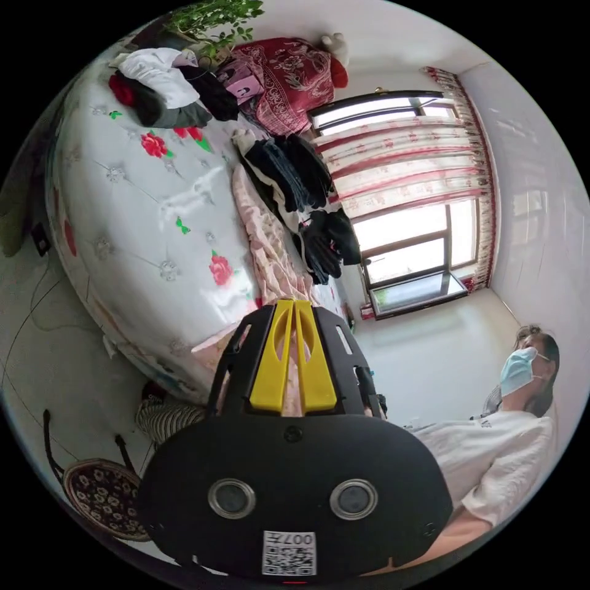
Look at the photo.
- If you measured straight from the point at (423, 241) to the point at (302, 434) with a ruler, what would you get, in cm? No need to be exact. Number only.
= 307
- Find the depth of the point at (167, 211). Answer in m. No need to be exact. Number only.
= 0.25
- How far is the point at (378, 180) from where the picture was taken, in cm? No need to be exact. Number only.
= 157
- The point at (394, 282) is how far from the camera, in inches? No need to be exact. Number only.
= 105
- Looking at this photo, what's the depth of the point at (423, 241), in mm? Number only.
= 2178
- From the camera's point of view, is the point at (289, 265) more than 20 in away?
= Yes
